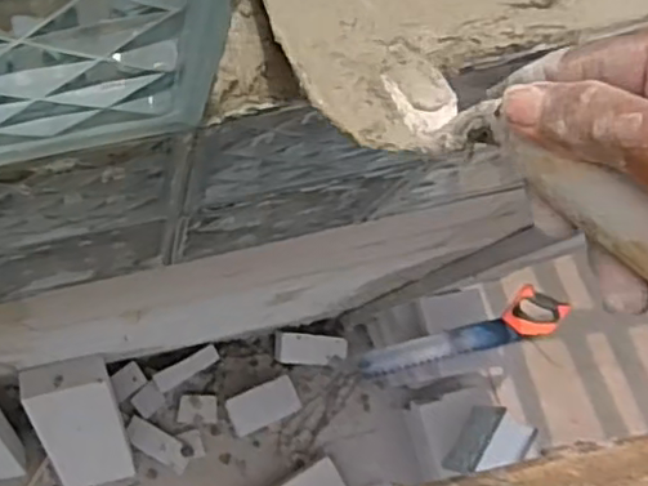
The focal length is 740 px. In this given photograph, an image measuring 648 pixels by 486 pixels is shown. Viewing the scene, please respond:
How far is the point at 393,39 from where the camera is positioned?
1.167 ft

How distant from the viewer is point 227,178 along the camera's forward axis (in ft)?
1.569

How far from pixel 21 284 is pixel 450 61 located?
42.3cm

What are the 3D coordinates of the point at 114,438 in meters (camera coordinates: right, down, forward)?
(-0.625, 0.572, 2.224)

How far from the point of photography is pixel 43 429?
2118mm

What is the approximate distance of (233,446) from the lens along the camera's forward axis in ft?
7.975

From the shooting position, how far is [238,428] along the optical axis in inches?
96.09

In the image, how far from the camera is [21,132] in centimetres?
28.5

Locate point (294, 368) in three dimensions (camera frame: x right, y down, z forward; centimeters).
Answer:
(-11.4, 38.9, 251.7)

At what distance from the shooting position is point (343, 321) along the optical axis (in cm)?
249.9

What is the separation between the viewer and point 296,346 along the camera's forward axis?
98.64 inches

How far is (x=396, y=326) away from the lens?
7.663ft

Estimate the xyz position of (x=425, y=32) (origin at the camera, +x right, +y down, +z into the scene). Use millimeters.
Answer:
(47, -102, 367)
